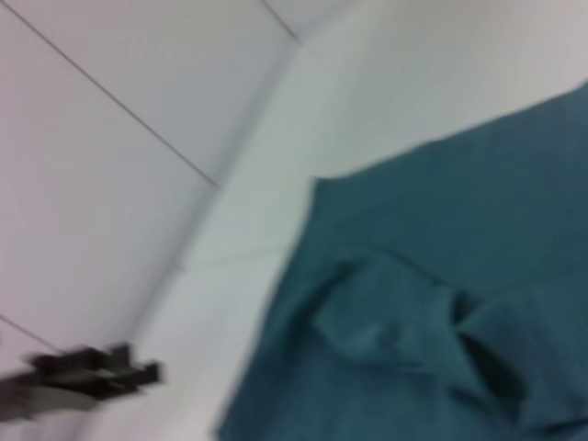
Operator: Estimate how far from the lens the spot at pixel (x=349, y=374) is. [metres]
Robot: 0.482 m
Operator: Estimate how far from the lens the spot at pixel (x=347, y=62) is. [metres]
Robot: 0.937 m
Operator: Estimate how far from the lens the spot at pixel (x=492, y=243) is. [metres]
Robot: 0.458 m
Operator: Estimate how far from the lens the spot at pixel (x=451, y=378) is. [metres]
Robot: 0.408 m
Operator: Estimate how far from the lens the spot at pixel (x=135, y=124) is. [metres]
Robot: 1.007 m
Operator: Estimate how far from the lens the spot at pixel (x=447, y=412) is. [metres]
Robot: 0.394 m
